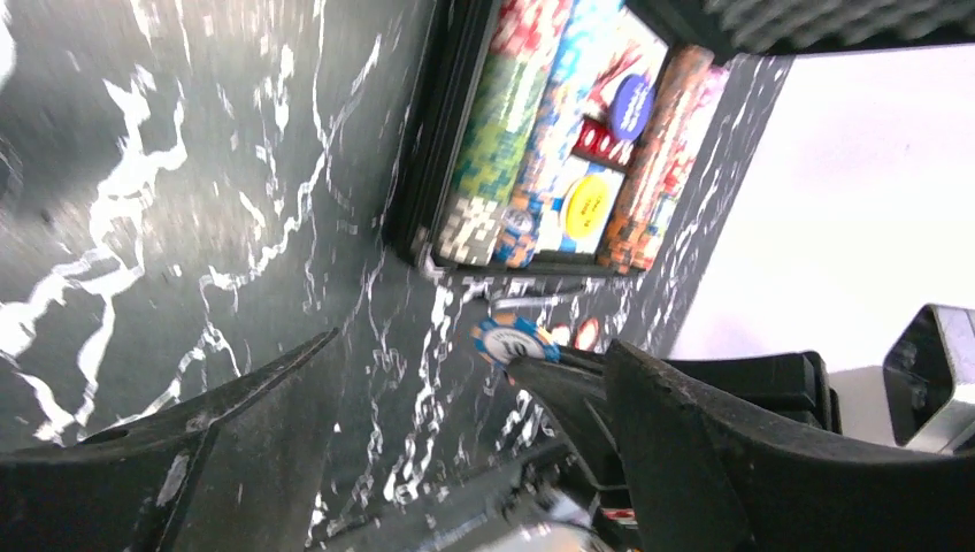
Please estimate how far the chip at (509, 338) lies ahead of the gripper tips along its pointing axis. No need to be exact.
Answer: About 0.04 meters
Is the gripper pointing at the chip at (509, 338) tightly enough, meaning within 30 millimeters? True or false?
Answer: False
